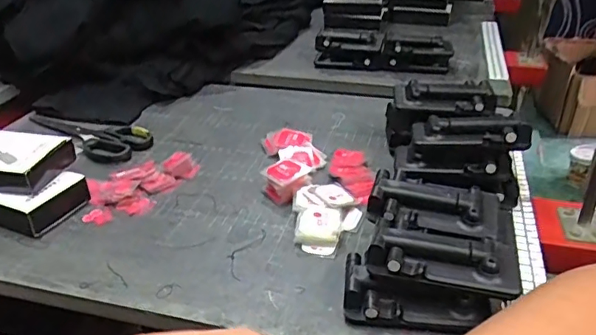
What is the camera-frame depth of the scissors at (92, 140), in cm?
65.8
